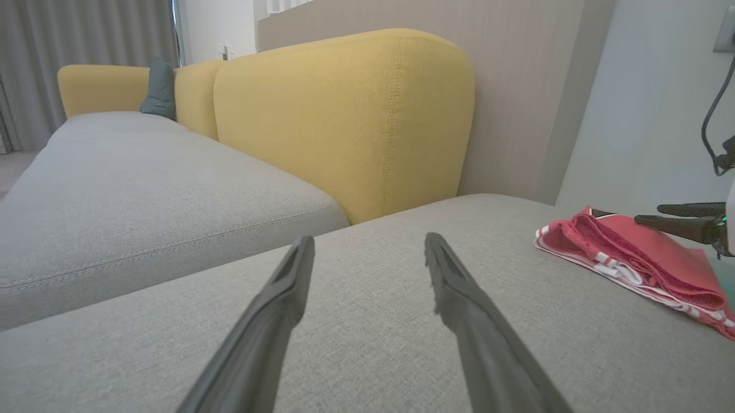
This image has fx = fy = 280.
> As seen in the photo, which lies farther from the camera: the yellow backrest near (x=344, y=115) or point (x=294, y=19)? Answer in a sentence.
Point (x=294, y=19) is farther.
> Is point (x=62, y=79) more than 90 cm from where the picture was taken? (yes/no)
yes
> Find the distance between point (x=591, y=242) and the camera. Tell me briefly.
Estimated at 29.2 cm.
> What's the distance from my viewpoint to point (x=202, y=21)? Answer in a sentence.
Its depth is about 205.9 cm.
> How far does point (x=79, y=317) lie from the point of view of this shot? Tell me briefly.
Around 20.3 cm.
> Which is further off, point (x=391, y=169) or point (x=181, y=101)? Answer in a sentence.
Point (x=181, y=101) is further.
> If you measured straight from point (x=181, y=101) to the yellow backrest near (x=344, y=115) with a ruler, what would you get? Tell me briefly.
Just about 161.4 cm.
